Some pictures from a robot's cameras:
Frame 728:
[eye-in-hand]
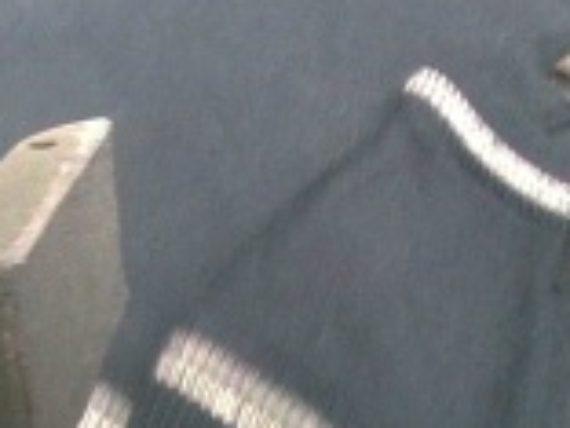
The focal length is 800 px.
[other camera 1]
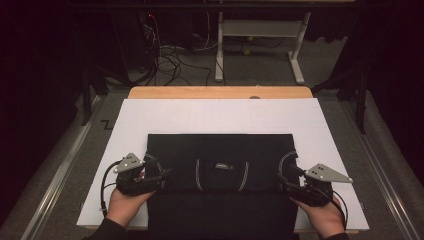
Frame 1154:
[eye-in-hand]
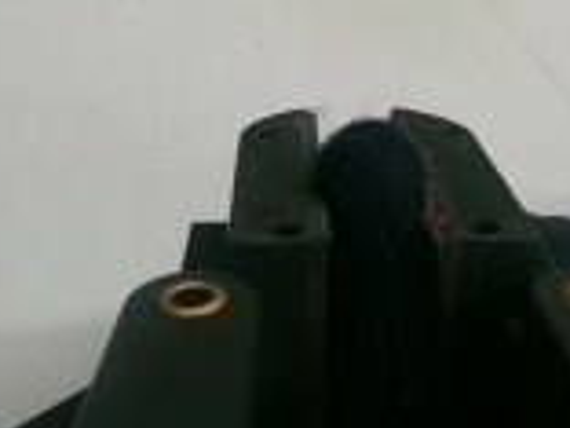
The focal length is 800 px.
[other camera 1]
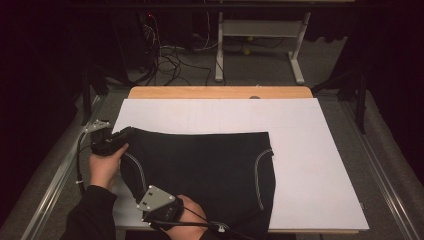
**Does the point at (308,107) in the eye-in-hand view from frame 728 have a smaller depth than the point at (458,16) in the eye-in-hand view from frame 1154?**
Yes.

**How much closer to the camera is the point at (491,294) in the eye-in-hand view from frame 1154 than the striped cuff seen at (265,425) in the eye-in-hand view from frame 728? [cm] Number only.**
8

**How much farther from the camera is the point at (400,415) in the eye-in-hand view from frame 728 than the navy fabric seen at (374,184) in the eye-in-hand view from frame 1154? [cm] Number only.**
7

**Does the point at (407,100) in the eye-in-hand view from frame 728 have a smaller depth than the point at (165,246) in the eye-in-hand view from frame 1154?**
No.

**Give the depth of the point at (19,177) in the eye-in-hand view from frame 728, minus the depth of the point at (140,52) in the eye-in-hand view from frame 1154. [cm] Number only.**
-15

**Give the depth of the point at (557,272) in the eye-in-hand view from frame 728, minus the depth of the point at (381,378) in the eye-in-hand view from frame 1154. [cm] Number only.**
12

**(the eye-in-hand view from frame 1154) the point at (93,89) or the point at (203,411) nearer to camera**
point at (203,411)

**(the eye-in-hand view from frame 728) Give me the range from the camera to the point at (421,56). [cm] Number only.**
25

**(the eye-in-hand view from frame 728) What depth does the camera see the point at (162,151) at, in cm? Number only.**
20

